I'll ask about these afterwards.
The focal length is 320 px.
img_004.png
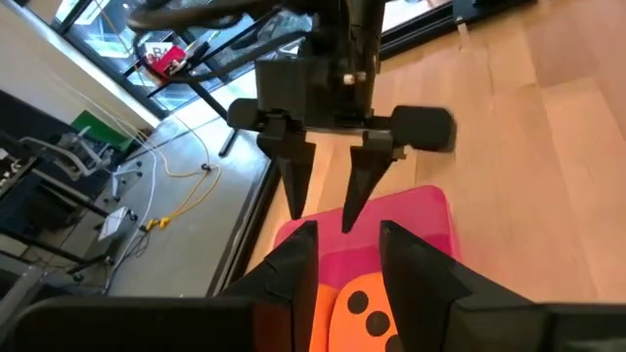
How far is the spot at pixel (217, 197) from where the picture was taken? 2596 mm.
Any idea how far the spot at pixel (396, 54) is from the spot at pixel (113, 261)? 3266 mm.
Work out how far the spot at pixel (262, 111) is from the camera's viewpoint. 275 mm.
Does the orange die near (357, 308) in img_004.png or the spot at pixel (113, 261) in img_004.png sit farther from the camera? The spot at pixel (113, 261) in img_004.png.
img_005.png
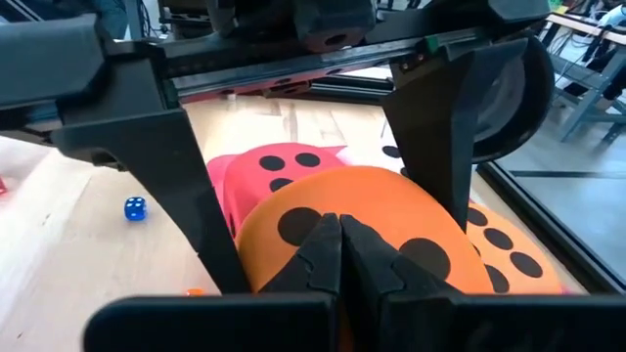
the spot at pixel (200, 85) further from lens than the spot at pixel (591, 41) No.
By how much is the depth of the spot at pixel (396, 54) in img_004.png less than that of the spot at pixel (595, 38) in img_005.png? 1785 mm.
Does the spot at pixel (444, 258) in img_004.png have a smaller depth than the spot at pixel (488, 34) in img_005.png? Yes.
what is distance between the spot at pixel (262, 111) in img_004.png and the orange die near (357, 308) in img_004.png 179 mm.
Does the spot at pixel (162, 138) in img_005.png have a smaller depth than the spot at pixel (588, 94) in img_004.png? Yes.
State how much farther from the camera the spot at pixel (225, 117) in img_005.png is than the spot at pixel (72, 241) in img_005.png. 179 mm.
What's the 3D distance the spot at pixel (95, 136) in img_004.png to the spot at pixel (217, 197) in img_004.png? 2728 mm.
